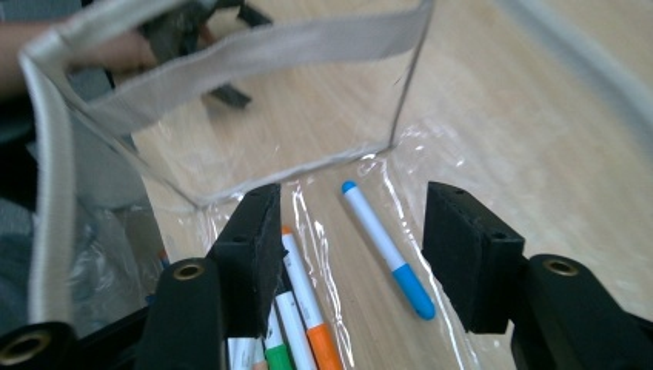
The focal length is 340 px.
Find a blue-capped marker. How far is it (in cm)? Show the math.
Position in the image: (408, 282)
Edge pixels: (344, 182), (431, 318)
Size in the image = √((431 - 344)² + (318 - 182)²) = 161 px
Actual size ≈ 13.6 cm
Depth = focal length × actual size / size in the image = 340 × 13.6 / 161 = 28.7 cm
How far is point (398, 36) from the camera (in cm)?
18.4
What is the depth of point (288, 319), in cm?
26.8
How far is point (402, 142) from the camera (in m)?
0.335
